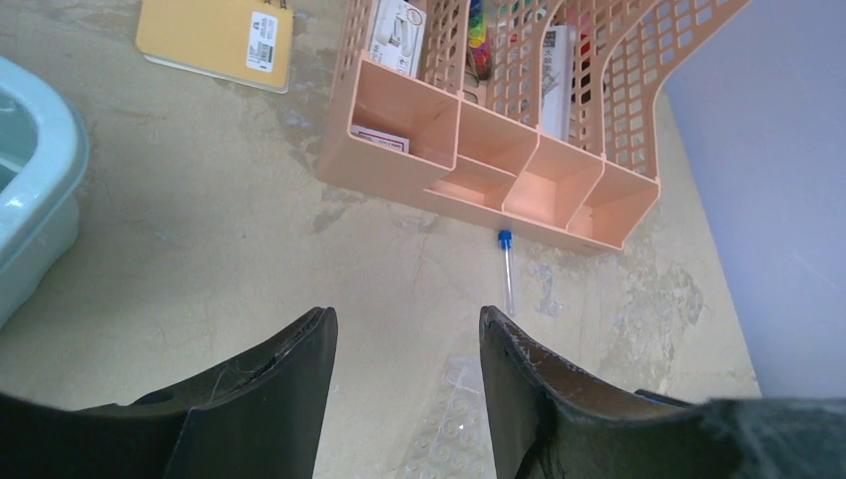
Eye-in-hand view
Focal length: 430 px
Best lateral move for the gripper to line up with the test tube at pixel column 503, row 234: right.
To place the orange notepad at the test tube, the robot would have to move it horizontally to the right in the image.
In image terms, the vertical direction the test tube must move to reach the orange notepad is up.
